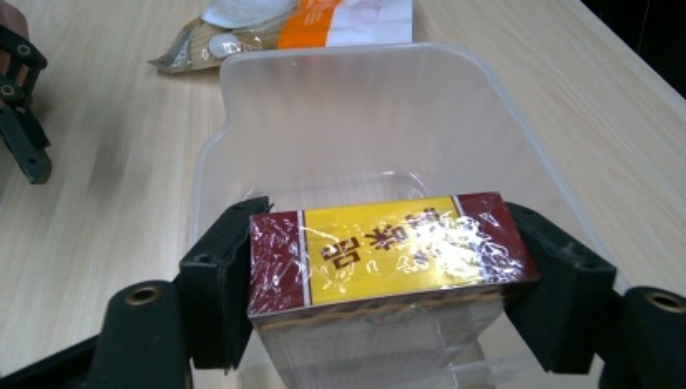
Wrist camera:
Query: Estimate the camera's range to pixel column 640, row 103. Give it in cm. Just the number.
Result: 30.9
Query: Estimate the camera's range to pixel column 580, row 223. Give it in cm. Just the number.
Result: 12.5
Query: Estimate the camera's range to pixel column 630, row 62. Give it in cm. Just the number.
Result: 34.4
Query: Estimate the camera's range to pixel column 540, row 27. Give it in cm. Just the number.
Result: 37.0
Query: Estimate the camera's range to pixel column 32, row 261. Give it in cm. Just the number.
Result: 20.1
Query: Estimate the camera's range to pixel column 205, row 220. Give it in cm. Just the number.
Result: 17.2
